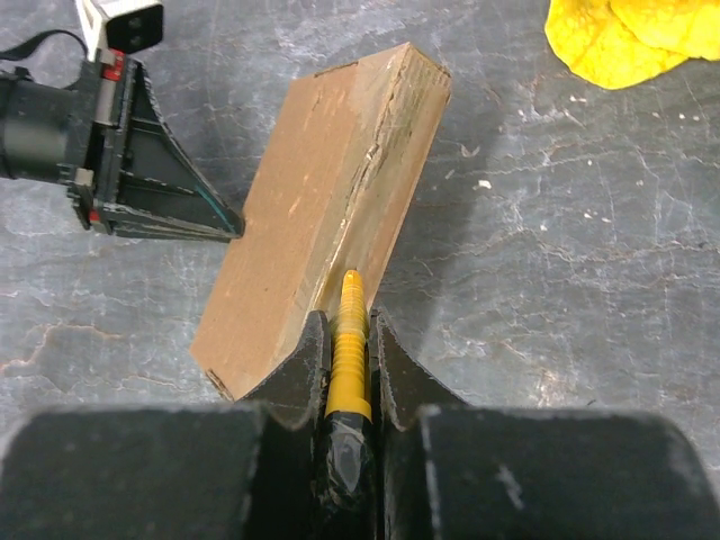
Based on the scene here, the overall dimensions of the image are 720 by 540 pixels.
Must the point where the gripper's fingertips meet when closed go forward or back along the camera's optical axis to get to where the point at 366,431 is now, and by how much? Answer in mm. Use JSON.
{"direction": "back", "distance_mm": 67}

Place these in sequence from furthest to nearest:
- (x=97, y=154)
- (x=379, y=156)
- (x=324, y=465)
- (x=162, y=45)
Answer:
1. (x=162, y=45)
2. (x=97, y=154)
3. (x=379, y=156)
4. (x=324, y=465)

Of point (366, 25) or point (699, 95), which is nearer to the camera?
point (699, 95)

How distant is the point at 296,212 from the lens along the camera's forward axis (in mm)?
243

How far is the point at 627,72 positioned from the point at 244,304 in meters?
0.27

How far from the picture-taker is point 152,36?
30.3cm

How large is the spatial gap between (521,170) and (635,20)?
0.349 ft

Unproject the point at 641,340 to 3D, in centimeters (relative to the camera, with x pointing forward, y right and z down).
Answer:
(25.0, 16.3, 4.0)

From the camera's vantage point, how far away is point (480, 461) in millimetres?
33

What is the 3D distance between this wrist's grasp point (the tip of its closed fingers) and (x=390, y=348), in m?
0.04

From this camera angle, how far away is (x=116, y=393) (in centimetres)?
34.6

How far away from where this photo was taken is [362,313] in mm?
145

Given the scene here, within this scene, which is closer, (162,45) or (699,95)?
(699,95)

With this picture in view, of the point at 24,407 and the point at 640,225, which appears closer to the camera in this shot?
the point at 640,225

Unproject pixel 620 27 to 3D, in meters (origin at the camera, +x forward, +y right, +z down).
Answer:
(0.264, 0.159, -0.148)

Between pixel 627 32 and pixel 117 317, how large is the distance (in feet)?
1.35

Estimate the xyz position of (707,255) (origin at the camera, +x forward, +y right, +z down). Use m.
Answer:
(0.245, 0.197, -0.008)

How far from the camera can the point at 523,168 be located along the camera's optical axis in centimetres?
27.7

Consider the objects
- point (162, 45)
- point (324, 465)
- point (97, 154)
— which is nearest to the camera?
point (324, 465)

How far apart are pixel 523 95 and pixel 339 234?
0.551ft

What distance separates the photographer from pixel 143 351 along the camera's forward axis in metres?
0.34

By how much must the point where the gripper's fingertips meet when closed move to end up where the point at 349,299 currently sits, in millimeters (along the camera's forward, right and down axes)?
(4, -1, -8)

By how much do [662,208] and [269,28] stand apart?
30.1 centimetres

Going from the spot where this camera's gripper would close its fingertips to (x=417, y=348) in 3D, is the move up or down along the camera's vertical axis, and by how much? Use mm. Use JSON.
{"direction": "down", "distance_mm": 32}

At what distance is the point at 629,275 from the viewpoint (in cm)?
25.5

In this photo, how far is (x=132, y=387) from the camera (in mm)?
342

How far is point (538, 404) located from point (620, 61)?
21.3 cm
